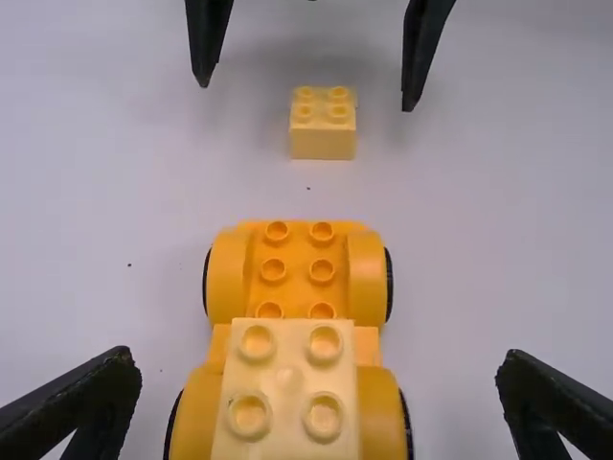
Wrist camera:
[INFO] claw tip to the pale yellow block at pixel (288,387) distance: 1.1 cm.
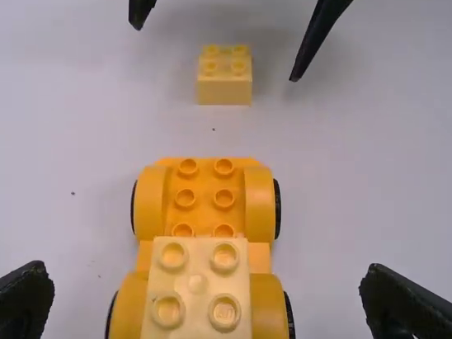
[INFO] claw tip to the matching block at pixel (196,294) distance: 0.6 cm.
